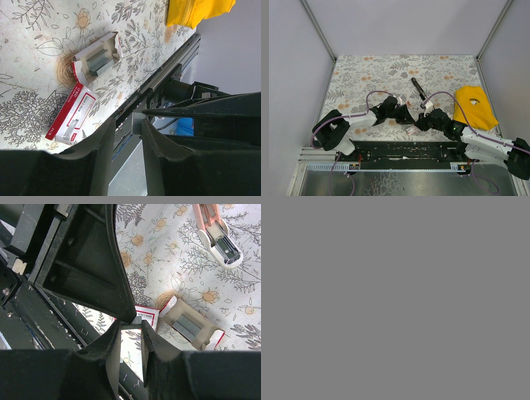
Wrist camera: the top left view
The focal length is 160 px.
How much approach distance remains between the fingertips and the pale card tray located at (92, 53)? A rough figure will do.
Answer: Approx. 8 cm.
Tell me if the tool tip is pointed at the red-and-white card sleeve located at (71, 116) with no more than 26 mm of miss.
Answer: Nope.
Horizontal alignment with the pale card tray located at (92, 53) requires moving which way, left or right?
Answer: Left.
